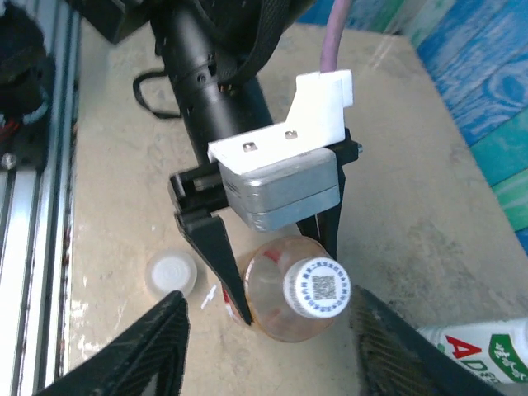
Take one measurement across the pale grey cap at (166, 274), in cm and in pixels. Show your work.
Real size ≈ 5.8 cm
Edge pixels: (145, 274), (197, 274)
Size in the image = 197 − 145 = 52 px
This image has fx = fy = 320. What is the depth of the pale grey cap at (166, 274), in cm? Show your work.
Depth = focal length × real size / size in the image = 320 × 5.8 / 52 = 35.7 cm
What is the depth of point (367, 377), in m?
0.08
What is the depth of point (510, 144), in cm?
59.5
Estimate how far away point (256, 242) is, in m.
0.44
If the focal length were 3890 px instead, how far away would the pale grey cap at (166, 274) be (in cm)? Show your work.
Depth = focal length × real size / size in the image = 3890 × 5.8 / 52 = 433.9 cm
